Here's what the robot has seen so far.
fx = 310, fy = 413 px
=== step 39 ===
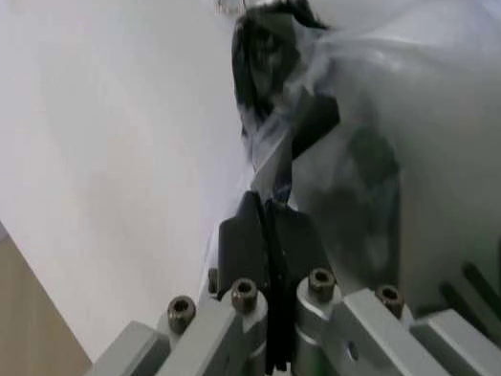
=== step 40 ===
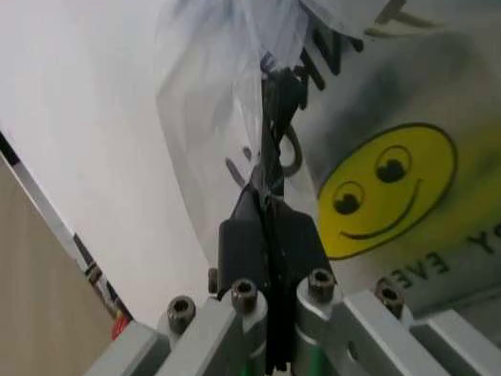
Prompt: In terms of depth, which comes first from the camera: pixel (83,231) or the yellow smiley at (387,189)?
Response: the yellow smiley at (387,189)

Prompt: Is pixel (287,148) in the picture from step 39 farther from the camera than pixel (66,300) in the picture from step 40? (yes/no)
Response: no

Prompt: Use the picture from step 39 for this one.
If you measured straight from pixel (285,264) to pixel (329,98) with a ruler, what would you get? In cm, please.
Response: approx. 7.5 cm

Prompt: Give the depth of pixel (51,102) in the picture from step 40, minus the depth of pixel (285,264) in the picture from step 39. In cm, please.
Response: 49.5 cm

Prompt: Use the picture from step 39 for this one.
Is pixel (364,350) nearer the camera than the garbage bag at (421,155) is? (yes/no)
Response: yes

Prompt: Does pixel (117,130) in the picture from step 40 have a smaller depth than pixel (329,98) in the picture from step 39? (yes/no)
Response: no

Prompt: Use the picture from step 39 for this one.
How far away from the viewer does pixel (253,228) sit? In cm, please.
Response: approx. 11.6 cm

